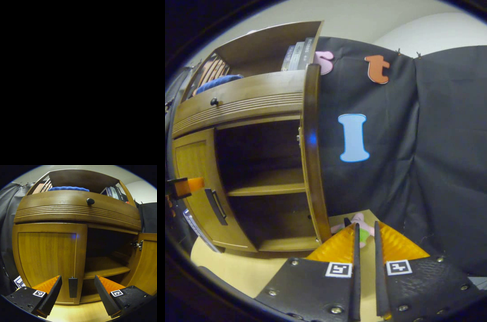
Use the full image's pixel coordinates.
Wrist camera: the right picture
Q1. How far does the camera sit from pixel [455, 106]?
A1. 47.3 centimetres, roughly.

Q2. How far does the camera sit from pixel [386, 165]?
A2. 86.9 centimetres, roughly.

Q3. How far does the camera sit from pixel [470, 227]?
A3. 39.7 centimetres, roughly.

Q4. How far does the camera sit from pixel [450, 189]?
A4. 56.6 centimetres, roughly.

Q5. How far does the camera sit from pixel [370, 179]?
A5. 88.5 centimetres, roughly.

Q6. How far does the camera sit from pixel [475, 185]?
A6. 40.3 centimetres, roughly.

